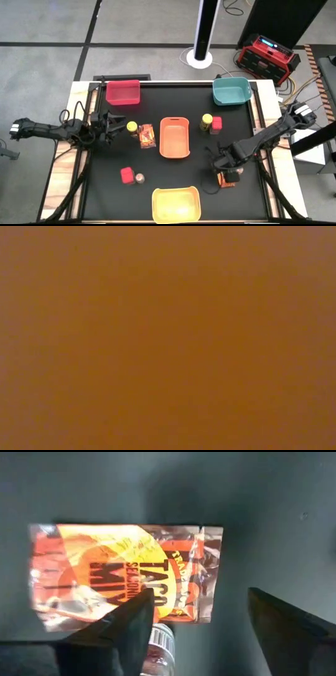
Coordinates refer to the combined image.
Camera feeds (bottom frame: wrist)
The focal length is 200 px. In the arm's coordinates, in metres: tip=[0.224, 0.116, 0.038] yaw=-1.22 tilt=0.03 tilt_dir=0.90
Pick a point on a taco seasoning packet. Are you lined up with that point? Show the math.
Taco seasoning packet: at (121, 574)
Going straight down, the gripper lands at: (203, 570)
Offset right in the picture ≈ -0.057 m
Offset up in the picture ≈ -0.002 m
Picture right, in the arm's axes = (cos(yaw), sin(yaw)) = (cos(-1.22), sin(-1.22)) = (0.344, -0.939)
Picture up, in the arm's axes = (-sin(yaw), cos(yaw)) = (0.939, 0.344)
Move = offset right * picture right + offset up * picture up = -0.057 * (0.344, -0.939) + (-0.002) * (0.939, 0.344) = (-0.021, 0.053) m
New position = tip + move = (0.224, 0.116) + (-0.021, 0.053) = (0.203, 0.169) m
Length of the move = sqrt((-0.021)^2 + 0.053^2) = 0.057 m
Lined up (within 0.02 m)? 0.057 >= 0.02, so no
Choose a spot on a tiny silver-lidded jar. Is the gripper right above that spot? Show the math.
Tiny silver-lidded jar: at (157, 652)
Going straight down, the gripper lands at: (203, 570)
Offset right in the picture ≈ -0.031 m
Offset up in the picture ≈ -0.049 m
Picture right, in the arm's axes = (cos(yaw), sin(yaw)) = (cos(-1.22), sin(-1.22)) = (0.344, -0.939)
Picture up, in the arm's axes = (-sin(yaw), cos(yaw)) = (0.939, 0.344)
Move = offset right * picture right + offset up * picture up = -0.031 * (0.344, -0.939) + (-0.049) * (0.939, 0.344) = (-0.057, 0.012) m
New position = tip + move = (0.224, 0.116) + (-0.057, 0.012) = (0.167, 0.128) m
Length of the move = sqrt((-0.057)^2 + 0.012^2) = 0.058 m
Lined up (within 0.02 m)? 0.058 >= 0.02, so no
